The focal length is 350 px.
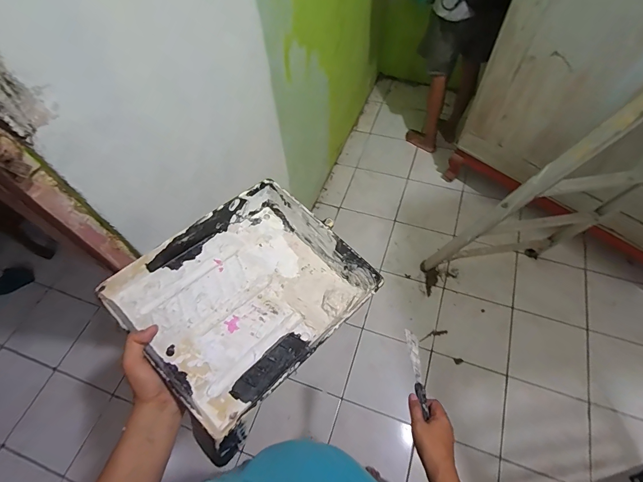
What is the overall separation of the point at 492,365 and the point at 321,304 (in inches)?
45.88

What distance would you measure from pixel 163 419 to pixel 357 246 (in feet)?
4.547

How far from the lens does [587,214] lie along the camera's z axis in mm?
1242

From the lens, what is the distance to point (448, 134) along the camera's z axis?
215.5 cm

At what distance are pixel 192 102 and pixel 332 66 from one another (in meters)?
1.016

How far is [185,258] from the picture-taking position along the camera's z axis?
59.4 centimetres

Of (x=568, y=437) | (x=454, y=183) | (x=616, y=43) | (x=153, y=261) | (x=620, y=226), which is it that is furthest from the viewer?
(x=454, y=183)

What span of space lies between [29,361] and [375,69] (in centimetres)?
261.1

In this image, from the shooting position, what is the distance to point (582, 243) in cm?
167.4

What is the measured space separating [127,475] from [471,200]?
1.778 metres

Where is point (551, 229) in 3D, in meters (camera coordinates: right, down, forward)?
(0.982, -0.047, 1.488)

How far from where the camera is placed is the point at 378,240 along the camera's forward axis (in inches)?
69.87

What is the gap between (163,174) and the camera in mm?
733

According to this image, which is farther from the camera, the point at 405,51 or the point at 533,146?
the point at 405,51

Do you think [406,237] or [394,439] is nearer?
[394,439]

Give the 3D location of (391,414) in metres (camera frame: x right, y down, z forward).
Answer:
(0.266, 0.663, 1.328)

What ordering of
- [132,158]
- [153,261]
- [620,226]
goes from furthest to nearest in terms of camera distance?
[620,226] → [132,158] → [153,261]

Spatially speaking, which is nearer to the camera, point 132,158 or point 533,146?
point 132,158

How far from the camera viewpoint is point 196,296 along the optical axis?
55.9cm

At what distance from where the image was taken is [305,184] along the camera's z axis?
5.317ft

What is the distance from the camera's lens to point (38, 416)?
160.5 cm

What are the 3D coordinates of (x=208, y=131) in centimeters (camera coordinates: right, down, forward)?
(-26.3, -25.4, 80.6)

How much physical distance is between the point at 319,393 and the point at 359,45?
5.338 ft
